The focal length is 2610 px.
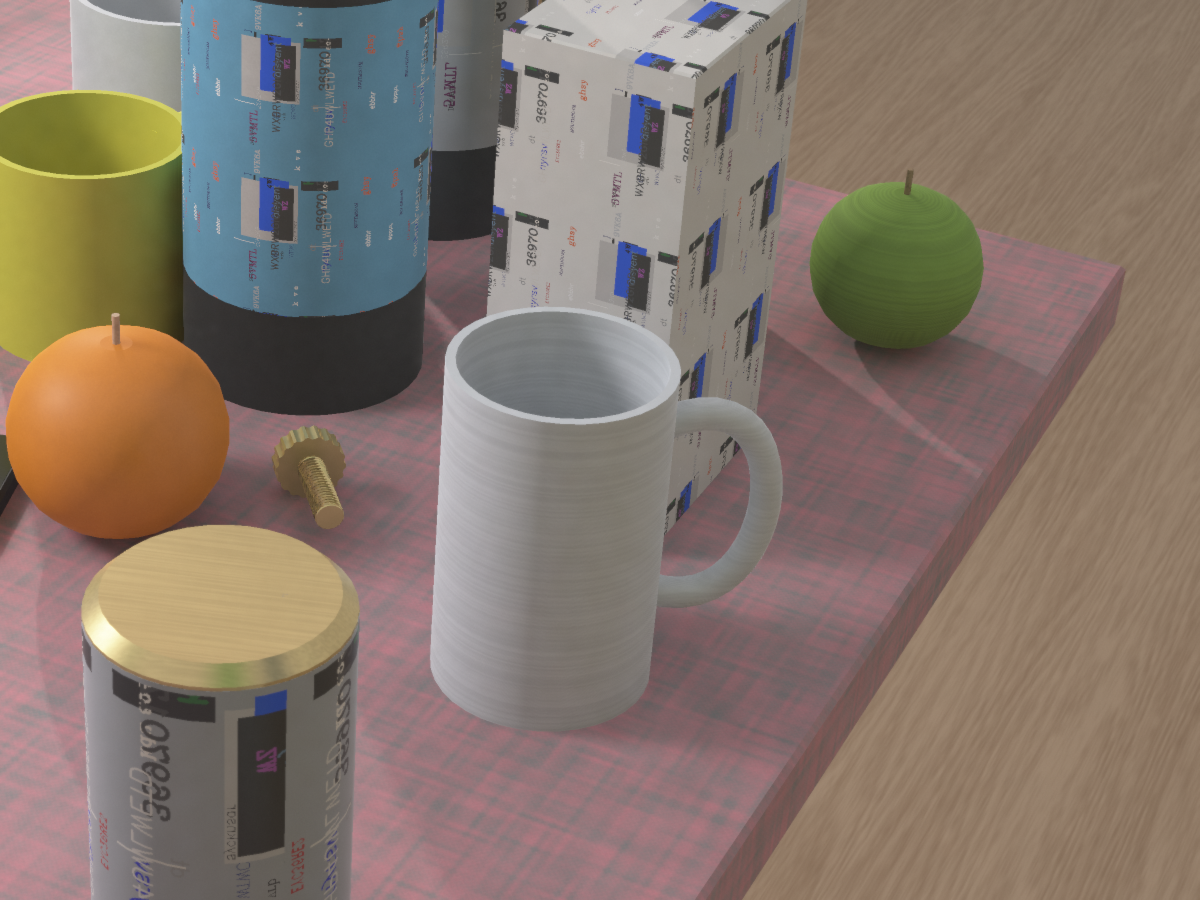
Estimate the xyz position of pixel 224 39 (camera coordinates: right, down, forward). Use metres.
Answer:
(-0.124, -0.136, 0.864)

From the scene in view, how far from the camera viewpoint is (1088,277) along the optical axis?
1070 mm

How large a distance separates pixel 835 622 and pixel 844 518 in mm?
63

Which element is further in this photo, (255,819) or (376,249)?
(376,249)

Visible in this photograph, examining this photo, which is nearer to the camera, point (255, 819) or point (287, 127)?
point (255, 819)

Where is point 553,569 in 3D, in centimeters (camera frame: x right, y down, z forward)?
(-1.3, 3.5, 75.4)

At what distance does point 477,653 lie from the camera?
777 mm

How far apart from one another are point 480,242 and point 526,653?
322mm

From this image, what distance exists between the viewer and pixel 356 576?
847 mm

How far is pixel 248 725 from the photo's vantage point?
60.5 centimetres

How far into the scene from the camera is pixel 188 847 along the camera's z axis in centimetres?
62.2

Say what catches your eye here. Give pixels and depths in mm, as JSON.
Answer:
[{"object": "bolt", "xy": [312, 471], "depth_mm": 870}, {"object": "mug", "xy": [89, 221], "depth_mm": 916}]

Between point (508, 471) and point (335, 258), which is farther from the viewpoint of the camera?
point (335, 258)

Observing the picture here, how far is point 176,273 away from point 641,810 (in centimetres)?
30.6

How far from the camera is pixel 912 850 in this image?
215.6 cm

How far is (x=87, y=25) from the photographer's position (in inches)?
41.07

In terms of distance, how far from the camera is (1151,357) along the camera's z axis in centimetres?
291.7

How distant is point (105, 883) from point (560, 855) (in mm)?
145
